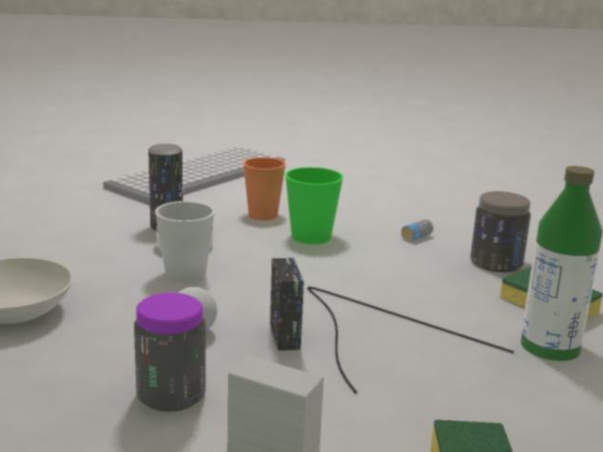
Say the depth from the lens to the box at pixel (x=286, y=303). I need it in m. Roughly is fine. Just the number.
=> 0.92
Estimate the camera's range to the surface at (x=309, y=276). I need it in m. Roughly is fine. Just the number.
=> 1.15
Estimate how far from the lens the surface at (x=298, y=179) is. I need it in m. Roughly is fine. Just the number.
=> 1.29
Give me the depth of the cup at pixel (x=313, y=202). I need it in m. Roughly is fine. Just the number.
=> 1.22
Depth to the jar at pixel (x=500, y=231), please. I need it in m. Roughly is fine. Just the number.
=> 1.16
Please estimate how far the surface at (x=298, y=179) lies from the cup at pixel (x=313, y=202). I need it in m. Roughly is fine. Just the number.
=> 0.08
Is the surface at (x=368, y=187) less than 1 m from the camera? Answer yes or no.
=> no
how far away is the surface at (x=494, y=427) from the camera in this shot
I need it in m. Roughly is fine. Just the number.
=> 0.75
